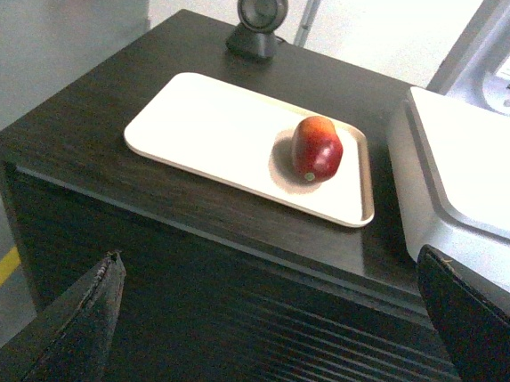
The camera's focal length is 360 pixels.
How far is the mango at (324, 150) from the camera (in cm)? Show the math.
Actual size ≈ 5.9 cm
Edge pixels: (292, 150), (343, 150)
Size in the image = 343 - 292 = 51 px
Distance from the camera = focal length × actual size / size in the image = 360 × 5.9 / 51 = 41.6 cm
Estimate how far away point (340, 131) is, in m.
0.544
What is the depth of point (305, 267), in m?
0.357
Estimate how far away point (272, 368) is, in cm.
47.2
